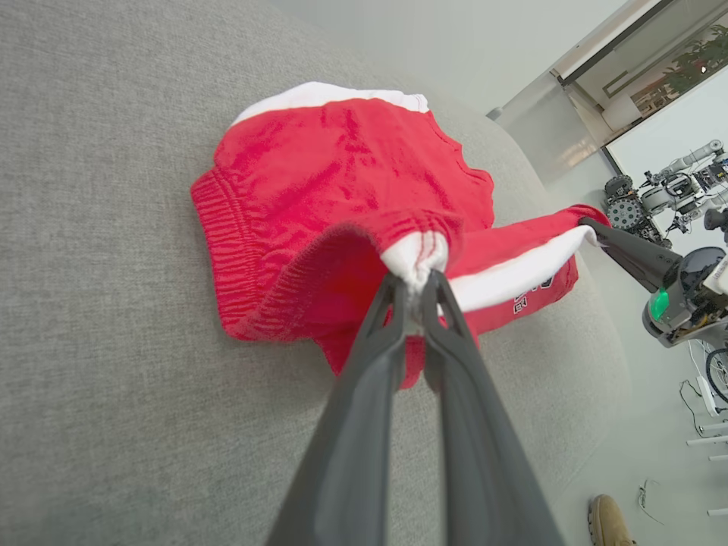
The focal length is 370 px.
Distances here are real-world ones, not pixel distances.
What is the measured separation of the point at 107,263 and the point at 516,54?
3.472 feet

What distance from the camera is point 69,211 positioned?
0.503ft

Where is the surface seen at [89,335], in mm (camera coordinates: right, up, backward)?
(-99, -23, -142)

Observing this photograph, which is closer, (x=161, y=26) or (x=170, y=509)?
(x=170, y=509)

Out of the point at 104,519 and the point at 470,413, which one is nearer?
the point at 470,413

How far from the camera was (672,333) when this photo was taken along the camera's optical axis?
0.245 metres

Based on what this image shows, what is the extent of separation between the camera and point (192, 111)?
8.19 inches

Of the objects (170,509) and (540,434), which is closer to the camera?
(170,509)

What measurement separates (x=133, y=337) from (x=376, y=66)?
36.6cm

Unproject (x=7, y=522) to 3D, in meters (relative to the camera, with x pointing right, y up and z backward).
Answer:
(-0.105, -0.073, -0.113)

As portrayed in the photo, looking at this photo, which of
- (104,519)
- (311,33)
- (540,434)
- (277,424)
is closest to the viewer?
(104,519)

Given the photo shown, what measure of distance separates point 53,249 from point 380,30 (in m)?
0.780

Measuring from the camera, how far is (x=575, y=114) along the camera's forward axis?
3.434 m

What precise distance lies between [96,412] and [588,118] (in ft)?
15.273

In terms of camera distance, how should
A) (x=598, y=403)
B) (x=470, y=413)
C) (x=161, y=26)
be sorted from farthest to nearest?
1. (x=598, y=403)
2. (x=161, y=26)
3. (x=470, y=413)

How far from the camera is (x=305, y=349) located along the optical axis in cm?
19.0

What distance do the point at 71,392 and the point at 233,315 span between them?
59mm

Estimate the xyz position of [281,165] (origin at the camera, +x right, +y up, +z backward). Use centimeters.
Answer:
(-4.5, 6.0, -21.0)

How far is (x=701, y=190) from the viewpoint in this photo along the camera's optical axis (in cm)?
215.3

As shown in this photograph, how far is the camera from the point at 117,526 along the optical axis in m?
0.128

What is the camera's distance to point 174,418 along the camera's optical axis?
0.148 meters

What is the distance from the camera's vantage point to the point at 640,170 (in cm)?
310.9

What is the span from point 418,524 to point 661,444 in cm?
158.1
